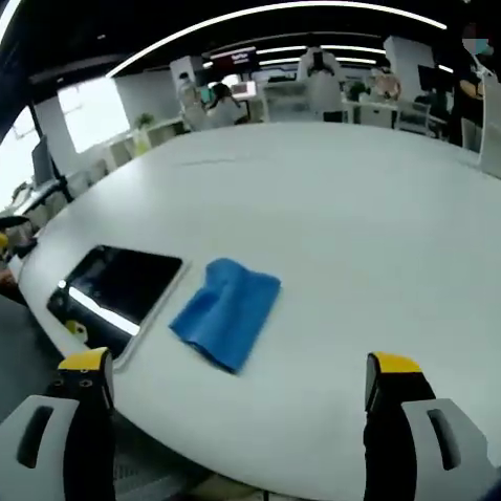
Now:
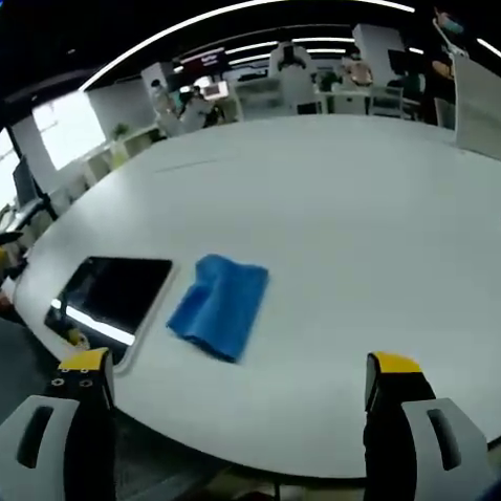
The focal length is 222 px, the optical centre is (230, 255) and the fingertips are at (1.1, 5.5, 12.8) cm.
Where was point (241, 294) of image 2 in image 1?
[249, 303]
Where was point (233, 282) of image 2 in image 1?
[242, 290]
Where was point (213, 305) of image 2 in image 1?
[219, 312]
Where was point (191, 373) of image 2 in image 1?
[189, 379]
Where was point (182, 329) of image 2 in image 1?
[185, 334]
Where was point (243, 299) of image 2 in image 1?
[251, 308]
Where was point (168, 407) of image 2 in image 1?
[163, 410]
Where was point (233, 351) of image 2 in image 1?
[234, 362]
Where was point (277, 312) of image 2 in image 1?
[284, 326]
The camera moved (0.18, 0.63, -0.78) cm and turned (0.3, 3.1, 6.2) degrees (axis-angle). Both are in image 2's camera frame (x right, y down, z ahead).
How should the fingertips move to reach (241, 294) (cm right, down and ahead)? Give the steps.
Match in image 1: (249, 303)
Lens distortion: small
Corrected for the turn = (249, 303) rotated by (-0.3, -3.1, -6.2) degrees = (242, 302)
Disparity in y = 302 - 294 = 8 px, too small to triangulate
Estimated depth ≈ 20.9 cm
Right of the camera = (x - centre x) · depth / focal length = (241 - 230) · 20.9 / 222 = 1.0 cm
Down from the camera = (y - centre y) · depth / focal length = (294 - 255) · 20.9 / 222 = 3.7 cm
From the fingertips = (right, down, depth) - fingertips = (1.0, 3.7, 20.9) - (1.1, 5.5, 12.8) = (-0.1, -1.8, 8.1) cm
Is that point where the fingertips would close? no
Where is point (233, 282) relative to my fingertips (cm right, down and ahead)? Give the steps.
Match in image 1: (242, 290)
Lens distortion: small
Corrected for the turn = (242, 290) rotated by (-0.3, -3.1, -6.2) degrees = (234, 290)
Disparity in y = 290 - 282 = 8 px, too small to triangulate
Estimated depth ≈ 21.7 cm
Right of the camera = (x - centre x) · depth / focal length = (233 - 230) · 21.7 / 222 = 0.3 cm
Down from the camera = (y - centre y) · depth / focal length = (282 - 255) · 21.7 / 222 = 2.6 cm
From the fingertips = (right, down, depth) - fingertips = (0.3, 2.6, 21.7) - (1.1, 5.5, 12.8) = (-0.8, -2.9, 8.9) cm
Is that point where the fingertips would close? no
